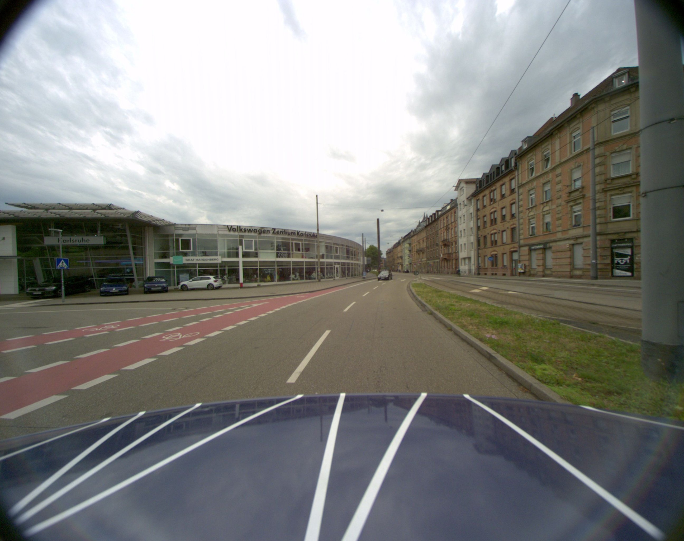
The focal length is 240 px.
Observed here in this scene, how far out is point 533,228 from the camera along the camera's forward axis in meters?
29.2

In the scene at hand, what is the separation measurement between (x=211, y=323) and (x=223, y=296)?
11502mm

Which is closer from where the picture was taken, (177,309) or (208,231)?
(177,309)

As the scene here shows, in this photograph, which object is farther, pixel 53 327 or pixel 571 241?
pixel 571 241

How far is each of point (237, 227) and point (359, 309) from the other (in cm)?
2304

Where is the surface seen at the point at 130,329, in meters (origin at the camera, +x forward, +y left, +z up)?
(8.31, 7.37, -1.96)

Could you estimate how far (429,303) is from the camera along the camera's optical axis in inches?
417

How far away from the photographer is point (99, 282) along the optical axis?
2488 cm

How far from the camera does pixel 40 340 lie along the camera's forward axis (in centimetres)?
716

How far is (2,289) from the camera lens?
23364 millimetres

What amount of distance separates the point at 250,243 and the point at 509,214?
36.1 m

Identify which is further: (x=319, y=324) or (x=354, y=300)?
(x=354, y=300)

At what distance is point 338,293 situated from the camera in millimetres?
19235

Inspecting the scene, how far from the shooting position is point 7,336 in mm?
7932

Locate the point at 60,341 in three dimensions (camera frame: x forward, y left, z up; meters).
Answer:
(6.98, 8.22, -1.99)

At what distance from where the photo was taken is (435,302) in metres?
10.8

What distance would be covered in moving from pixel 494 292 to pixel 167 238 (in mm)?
33240

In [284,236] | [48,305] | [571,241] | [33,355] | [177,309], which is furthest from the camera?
[284,236]

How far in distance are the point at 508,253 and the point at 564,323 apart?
32.1 m

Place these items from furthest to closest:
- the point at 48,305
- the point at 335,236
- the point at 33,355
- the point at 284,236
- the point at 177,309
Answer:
the point at 335,236, the point at 284,236, the point at 48,305, the point at 177,309, the point at 33,355

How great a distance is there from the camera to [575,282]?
20.6m

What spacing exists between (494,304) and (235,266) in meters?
30.7

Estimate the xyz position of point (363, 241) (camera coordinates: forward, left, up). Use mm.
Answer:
(41510, -3430, 5515)
